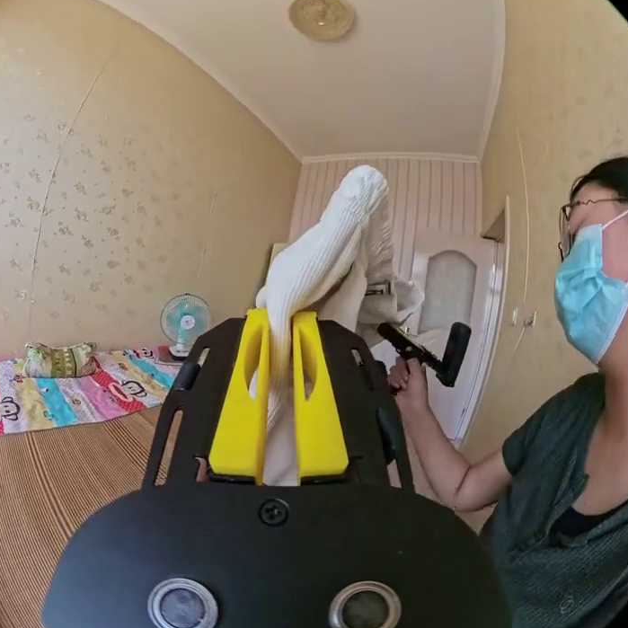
Q1. camera to the spot at pixel x=409, y=154 longer than camera to the spot at pixel x=107, y=207?
A1. Yes

Q2. What is the true 3D distance from the spot at pixel x=107, y=207 to the spot at pixel x=176, y=140? I need it in feet. Leave out the unit.
A2. 3.0

Q3. Of the spot at pixel x=176, y=140 and the spot at pixel x=126, y=163, which sits deeper in the scene?
A3. spot at pixel x=176, y=140

Q4. depth of the spot at pixel x=469, y=186
I need it in feet. Leave out the unit.
A4. 8.5

Q5. checking depth order, the spot at pixel x=161, y=346 or the spot at pixel x=434, y=287 nearer the camera?
A5. spot at pixel x=161, y=346

